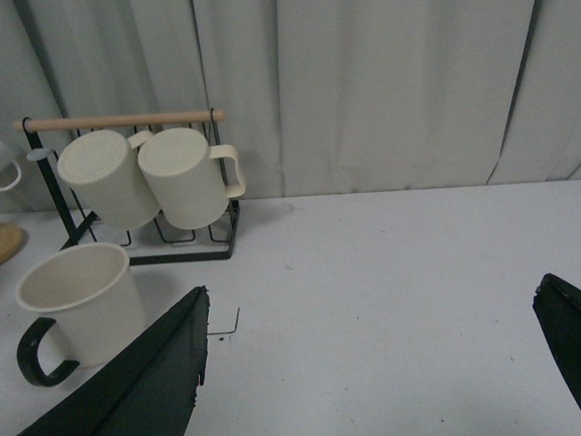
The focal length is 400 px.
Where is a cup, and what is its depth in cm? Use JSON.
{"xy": [102, 329], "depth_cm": 35.6}
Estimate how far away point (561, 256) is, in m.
0.51
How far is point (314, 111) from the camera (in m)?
0.55
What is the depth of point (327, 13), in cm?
47.8
